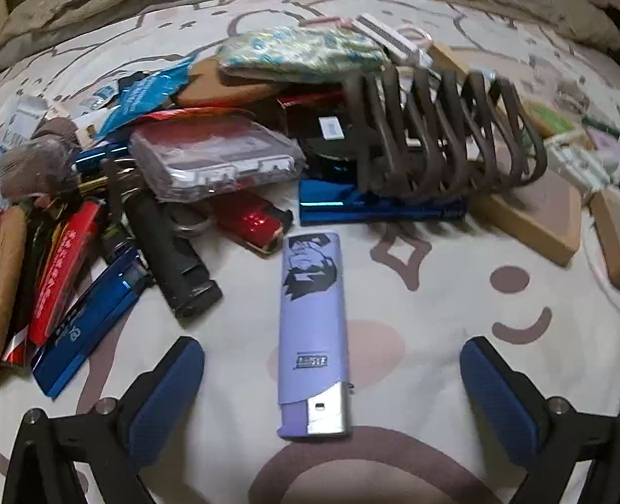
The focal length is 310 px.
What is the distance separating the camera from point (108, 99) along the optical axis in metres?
0.206

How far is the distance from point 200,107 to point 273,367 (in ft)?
0.416

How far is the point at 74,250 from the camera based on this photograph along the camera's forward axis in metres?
0.115

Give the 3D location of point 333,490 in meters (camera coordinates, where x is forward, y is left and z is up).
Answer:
(0.077, -0.006, -0.077)

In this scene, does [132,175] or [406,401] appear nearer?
[406,401]

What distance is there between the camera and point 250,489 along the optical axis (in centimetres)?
7.7

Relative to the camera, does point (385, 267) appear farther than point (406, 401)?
Yes

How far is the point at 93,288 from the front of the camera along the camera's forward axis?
0.110m

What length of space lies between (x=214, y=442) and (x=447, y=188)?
0.131 meters

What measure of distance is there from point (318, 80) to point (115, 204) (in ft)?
0.405

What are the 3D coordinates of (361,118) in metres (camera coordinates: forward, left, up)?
(0.108, -0.019, 0.051)

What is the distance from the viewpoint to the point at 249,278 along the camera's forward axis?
0.400ft

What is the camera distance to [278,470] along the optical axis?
82 millimetres

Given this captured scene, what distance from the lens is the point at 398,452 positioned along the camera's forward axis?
84mm

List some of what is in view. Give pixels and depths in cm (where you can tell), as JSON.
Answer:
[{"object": "lilac lighter", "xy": [314, 335], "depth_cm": 9.9}, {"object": "clear case", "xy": [213, 157]}]

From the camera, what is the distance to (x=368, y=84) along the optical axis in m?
0.107

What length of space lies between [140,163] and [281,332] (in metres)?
0.096

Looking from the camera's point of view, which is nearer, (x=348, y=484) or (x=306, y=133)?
(x=348, y=484)
